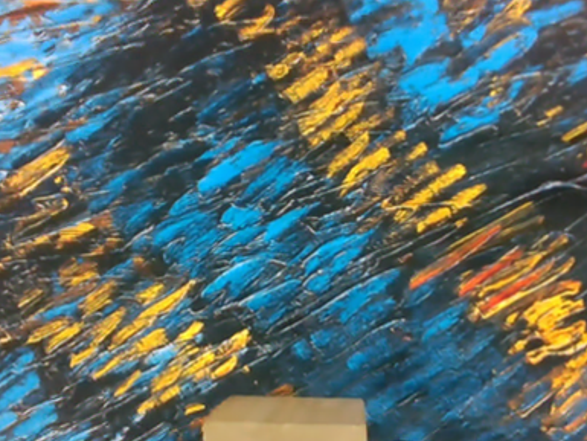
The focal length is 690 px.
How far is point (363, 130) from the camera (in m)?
0.297
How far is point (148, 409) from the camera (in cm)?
30.3
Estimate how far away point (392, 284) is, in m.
0.295
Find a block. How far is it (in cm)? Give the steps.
Position in the image: (284, 423)
Opposite edges: (202, 434), (366, 434)
Size in the image = 366 - 202 = 164 px
Real size ≈ 5.8 cm
Depth = focal length × real size / size in the image = 690 × 5.8 / 164 = 24.4 cm
